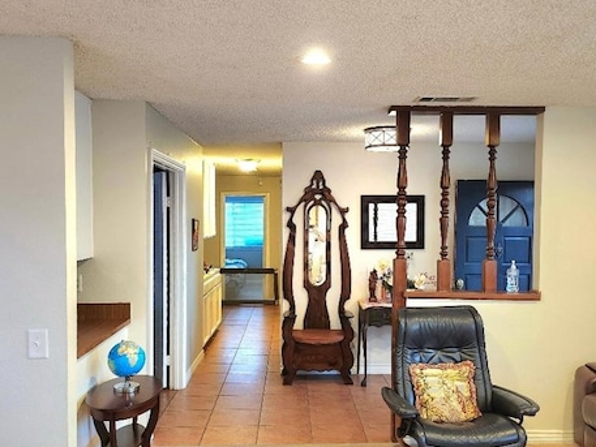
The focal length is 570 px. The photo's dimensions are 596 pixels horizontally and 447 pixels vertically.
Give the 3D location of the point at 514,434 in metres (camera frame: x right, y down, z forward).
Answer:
(1.26, 1.23, 3.20)

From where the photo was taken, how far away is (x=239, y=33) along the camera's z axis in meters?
2.54

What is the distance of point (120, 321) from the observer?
3.98 meters

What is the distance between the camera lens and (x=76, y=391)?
2.82 metres

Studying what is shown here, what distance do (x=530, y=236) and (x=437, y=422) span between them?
3.25 meters

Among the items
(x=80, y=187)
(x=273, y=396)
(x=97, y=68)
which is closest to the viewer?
(x=97, y=68)

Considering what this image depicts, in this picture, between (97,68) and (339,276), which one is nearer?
(97,68)

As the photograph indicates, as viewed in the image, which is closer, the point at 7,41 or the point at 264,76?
the point at 7,41

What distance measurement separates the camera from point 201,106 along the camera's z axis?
420cm

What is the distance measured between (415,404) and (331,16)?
96.4 inches

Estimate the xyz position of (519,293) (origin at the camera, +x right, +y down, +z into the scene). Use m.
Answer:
(1.63, 0.52, 4.09)

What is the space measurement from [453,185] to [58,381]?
4593 millimetres

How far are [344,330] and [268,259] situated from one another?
5504 millimetres

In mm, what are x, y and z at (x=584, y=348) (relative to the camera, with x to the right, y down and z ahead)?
(2109, 919, 4048)

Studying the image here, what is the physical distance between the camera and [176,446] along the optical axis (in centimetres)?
404

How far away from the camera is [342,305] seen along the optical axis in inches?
231

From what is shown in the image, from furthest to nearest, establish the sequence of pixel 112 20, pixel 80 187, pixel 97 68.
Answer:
pixel 80 187 > pixel 97 68 > pixel 112 20

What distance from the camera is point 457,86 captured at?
3.45 metres

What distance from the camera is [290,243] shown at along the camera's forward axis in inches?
237

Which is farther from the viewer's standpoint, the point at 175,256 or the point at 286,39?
the point at 175,256

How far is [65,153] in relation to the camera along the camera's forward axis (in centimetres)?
266

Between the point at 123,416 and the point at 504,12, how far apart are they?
2.54 metres

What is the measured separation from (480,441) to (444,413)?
391mm
